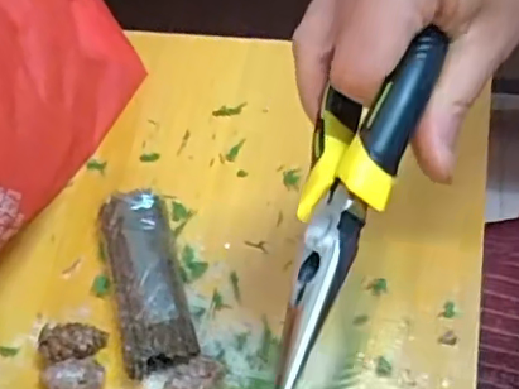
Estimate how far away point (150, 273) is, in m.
0.393
